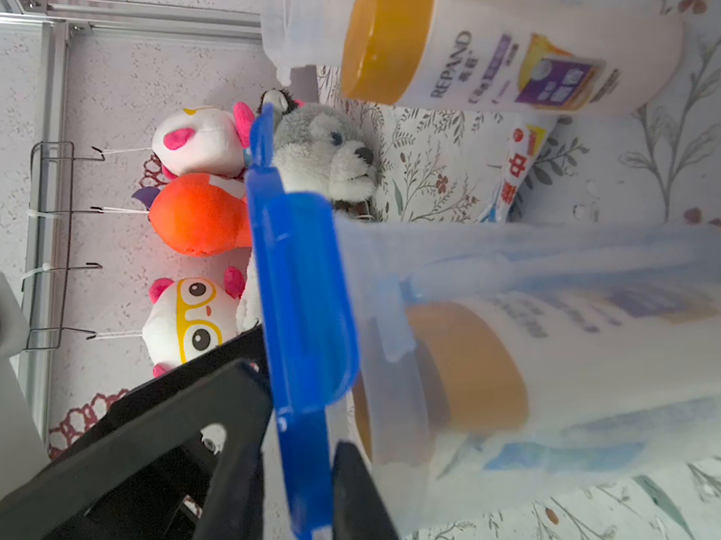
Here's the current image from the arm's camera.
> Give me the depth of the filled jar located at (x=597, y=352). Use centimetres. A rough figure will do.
12
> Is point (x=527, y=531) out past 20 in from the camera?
No.
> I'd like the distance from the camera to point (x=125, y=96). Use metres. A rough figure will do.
0.59
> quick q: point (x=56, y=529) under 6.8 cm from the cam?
No.
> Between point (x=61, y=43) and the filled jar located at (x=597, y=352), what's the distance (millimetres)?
710
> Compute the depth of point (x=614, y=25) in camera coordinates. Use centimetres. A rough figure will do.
16
